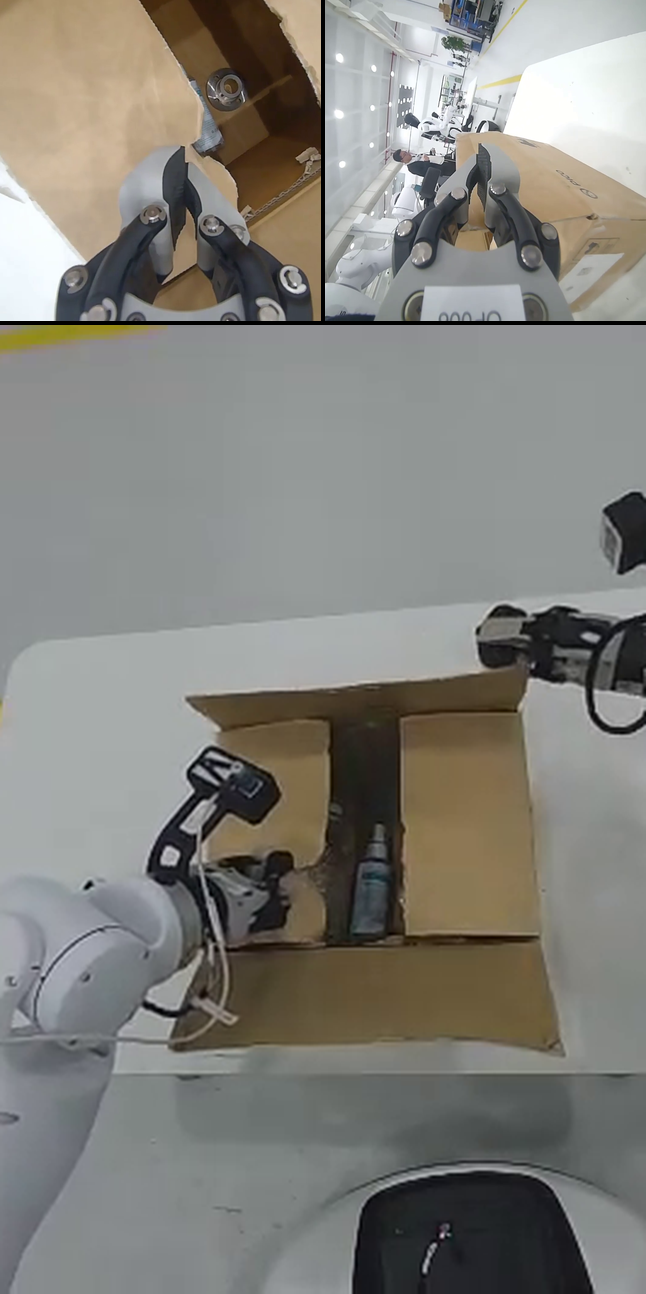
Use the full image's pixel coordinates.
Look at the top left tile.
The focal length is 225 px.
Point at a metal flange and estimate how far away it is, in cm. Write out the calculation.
Pixel: (225, 89)
Edges: (214, 71), (235, 109)
Size in the image = √((235 - 214)² + (109 - 71)²) = 43 px
True size ≈ 5.8 cm
Distance = focal length × true size / size in the image = 225 × 5.8 / 43 = 30.3 cm
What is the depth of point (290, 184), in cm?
16.1
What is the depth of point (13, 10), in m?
0.128
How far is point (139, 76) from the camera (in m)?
0.137
